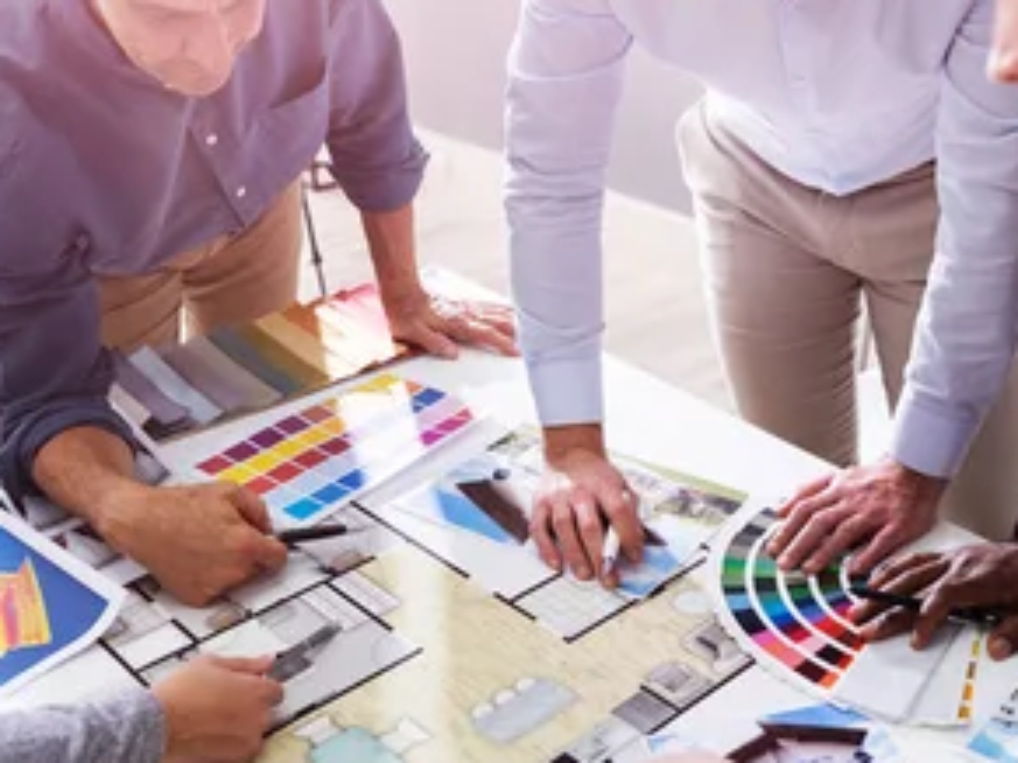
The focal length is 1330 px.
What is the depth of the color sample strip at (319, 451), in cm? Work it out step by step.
Opposite edges: (196, 470), (474, 416)
Real span ~ 28.7 cm
Span in the image = sqrt((474 - 196)**2 + (470 - 416)**2) = 283 px
Depth = focal length * real span / span in the image = 1330 * 28.7 / 283 = 134.9 cm
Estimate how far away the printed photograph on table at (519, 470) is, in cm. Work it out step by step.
Opposite edges: (397, 490), (694, 563)
Real span ~ 28.5 cm
Span in the image = sqrt((694 - 397)**2 + (563 - 490)**2) = 306 px
Depth = focal length * real span / span in the image = 1330 * 28.5 / 306 = 123.9 cm
